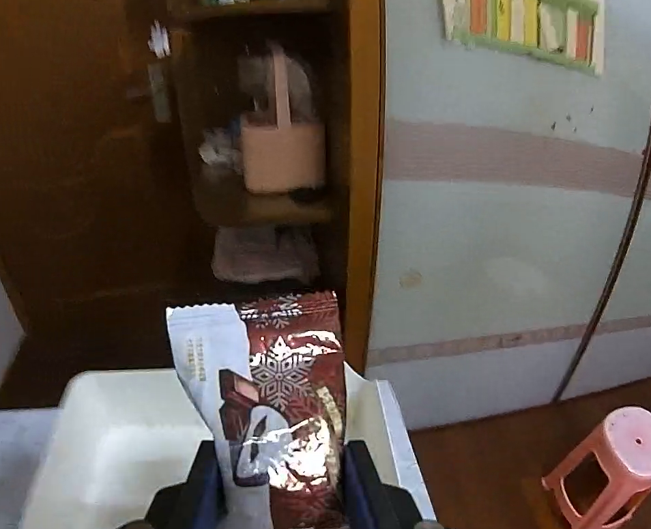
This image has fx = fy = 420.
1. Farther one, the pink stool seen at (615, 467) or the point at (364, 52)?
the pink stool seen at (615, 467)
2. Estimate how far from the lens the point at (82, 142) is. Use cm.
115.8cm
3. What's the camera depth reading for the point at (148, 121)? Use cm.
118.1cm
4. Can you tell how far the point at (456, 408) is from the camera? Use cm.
115.9cm
